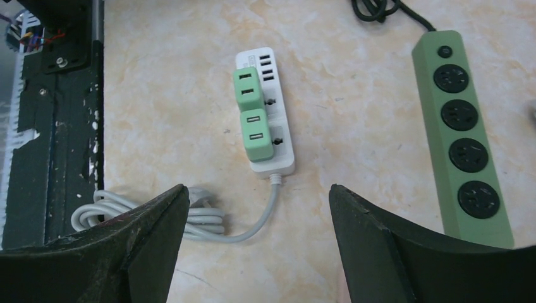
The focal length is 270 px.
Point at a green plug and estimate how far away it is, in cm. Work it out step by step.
Position in the image: (255, 136)
Endpoints: (251, 110), (261, 160)
Apparent span = √((261 − 251)² + (160 − 110)²) = 51 px
Physical span ≈ 5.1 cm
Distance from the camera = focal length × physical span / apparent span = 270 × 5.1 / 51 = 27.0 cm
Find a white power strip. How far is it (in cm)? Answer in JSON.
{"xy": [257, 58], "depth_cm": 33.6}
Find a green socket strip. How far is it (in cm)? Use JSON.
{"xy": [471, 204], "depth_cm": 25.9}
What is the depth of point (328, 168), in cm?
31.5
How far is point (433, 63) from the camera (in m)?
0.311
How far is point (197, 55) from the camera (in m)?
0.385
